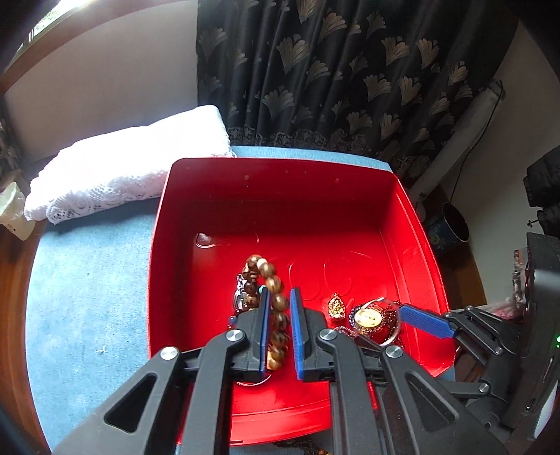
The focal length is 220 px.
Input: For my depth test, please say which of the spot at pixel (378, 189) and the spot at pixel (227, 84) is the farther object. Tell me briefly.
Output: The more distant is the spot at pixel (227, 84).
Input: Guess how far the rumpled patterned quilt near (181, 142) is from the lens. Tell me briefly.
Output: There isn't a rumpled patterned quilt in this view.
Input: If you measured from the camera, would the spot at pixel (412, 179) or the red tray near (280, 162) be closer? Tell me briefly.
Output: Closer: the red tray near (280, 162)
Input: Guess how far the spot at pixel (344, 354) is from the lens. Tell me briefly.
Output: Estimated at 6.7 cm.
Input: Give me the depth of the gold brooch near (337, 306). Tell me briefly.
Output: That's 20.4 cm.
